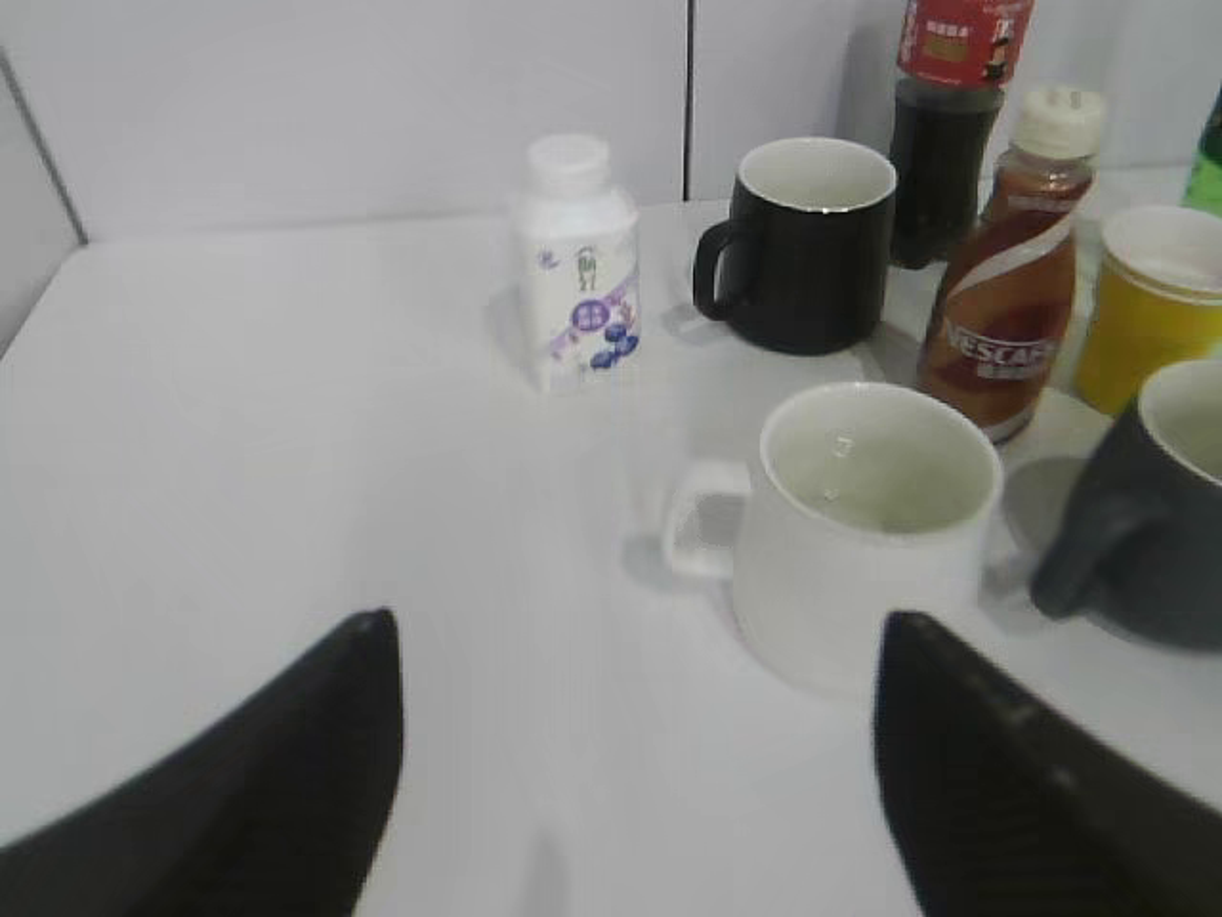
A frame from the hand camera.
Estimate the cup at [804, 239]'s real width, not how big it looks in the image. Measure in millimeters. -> 97 mm.
